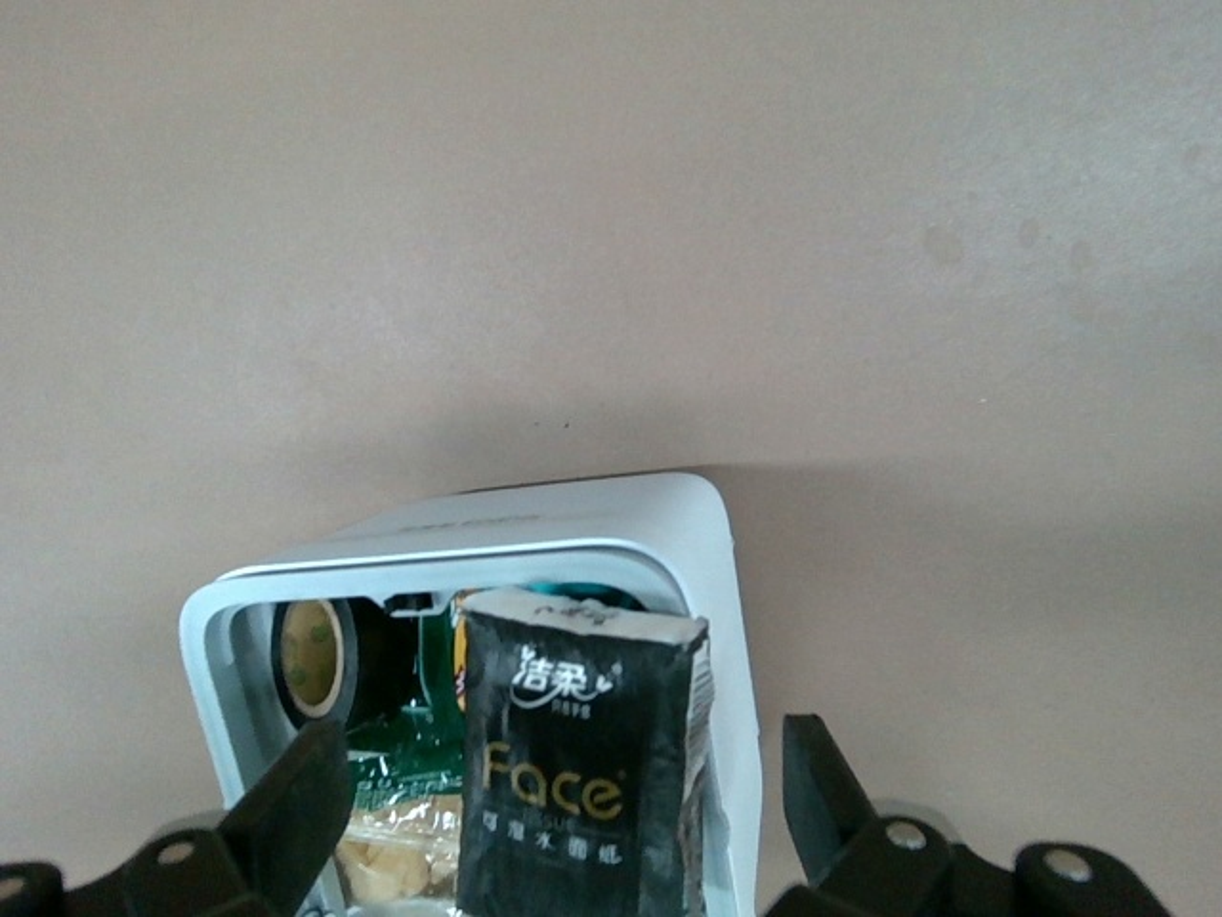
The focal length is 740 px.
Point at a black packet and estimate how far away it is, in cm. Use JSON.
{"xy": [581, 765], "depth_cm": 15.9}
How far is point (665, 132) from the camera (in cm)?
26.5
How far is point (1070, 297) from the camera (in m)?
0.244
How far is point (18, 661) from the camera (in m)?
0.397
